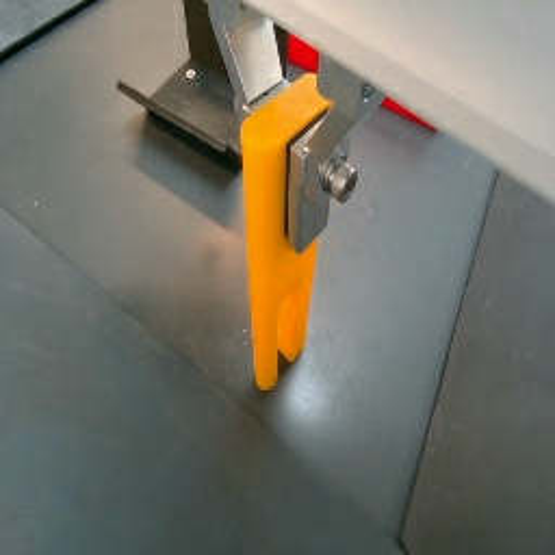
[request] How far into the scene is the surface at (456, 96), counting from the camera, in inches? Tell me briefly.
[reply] In camera coordinates, the surface at (456, 96) has a depth of 2.5 in.
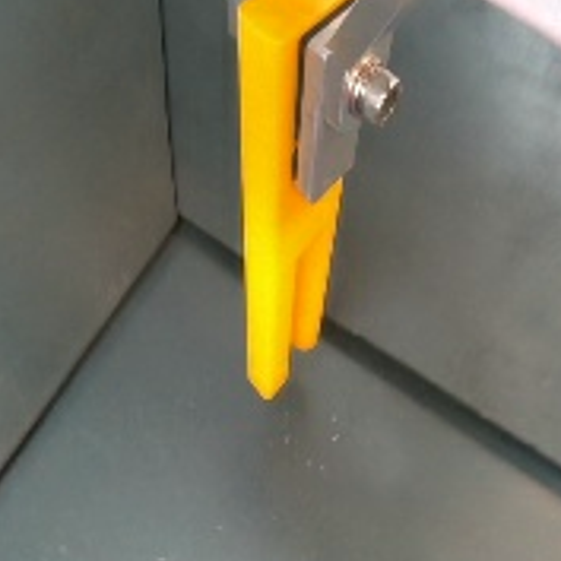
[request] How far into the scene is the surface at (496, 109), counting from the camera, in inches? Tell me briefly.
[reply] In camera coordinates, the surface at (496, 109) has a depth of 9.4 in.
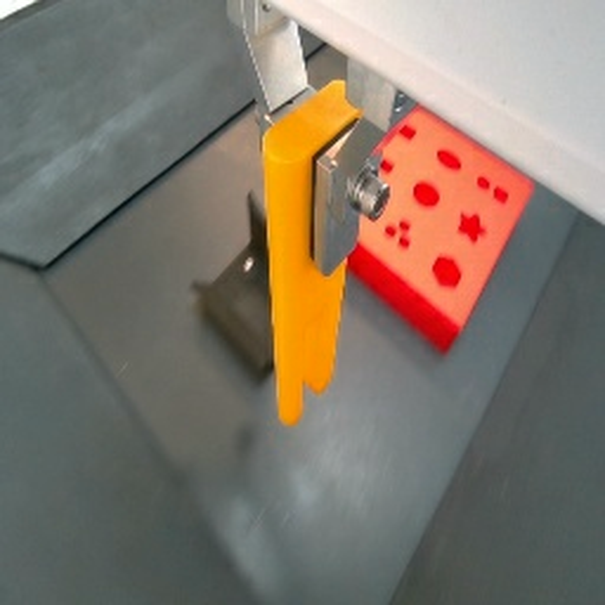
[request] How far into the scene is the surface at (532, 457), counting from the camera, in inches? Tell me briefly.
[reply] In camera coordinates, the surface at (532, 457) has a depth of 13.8 in.
